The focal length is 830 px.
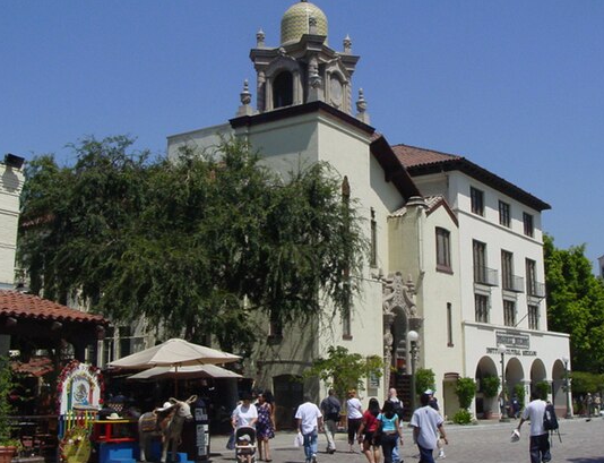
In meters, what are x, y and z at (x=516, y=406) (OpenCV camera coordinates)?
(12.20, 9.98, 47.15)

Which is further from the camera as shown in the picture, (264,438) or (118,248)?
(118,248)

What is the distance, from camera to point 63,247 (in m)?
28.9

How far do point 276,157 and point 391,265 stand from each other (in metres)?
9.00

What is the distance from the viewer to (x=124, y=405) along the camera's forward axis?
83.9 feet

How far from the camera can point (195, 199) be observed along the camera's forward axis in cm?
2869

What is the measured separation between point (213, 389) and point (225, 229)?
7789 mm

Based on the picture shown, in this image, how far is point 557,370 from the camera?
182 feet

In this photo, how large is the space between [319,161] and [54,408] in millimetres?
17621

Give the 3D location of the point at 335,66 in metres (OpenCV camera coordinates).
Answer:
(1.53, -7.57, 38.25)

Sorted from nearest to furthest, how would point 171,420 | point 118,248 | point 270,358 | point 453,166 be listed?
point 171,420
point 118,248
point 270,358
point 453,166

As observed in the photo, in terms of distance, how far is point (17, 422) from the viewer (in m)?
18.2

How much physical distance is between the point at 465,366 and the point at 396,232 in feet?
27.2

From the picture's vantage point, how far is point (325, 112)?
36.1m

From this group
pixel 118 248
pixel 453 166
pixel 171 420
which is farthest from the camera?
pixel 453 166

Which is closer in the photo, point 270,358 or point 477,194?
point 270,358

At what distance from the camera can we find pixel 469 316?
45.7 metres

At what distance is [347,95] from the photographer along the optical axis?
38755 millimetres

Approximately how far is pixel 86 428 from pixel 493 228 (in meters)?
36.0

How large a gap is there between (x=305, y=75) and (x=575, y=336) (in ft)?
106

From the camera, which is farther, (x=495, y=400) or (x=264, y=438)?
(x=495, y=400)

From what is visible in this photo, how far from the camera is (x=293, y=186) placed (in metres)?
29.5

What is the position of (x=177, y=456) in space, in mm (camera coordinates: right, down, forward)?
(-2666, 4801, 17779)
